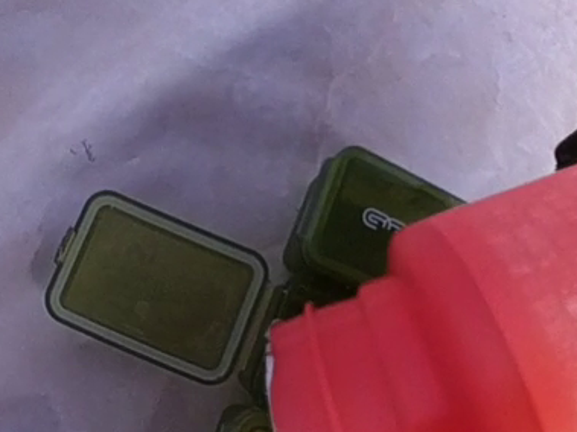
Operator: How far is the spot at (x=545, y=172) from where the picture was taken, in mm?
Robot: about 162 millimetres
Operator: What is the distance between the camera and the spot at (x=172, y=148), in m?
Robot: about 0.128 metres
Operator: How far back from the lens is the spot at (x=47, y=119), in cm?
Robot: about 12.0 centimetres
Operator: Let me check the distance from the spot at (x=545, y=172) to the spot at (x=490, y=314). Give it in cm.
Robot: about 14.0 centimetres
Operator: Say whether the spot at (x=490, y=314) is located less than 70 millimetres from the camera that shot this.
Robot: yep
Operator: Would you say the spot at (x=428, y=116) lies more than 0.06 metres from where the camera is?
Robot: yep
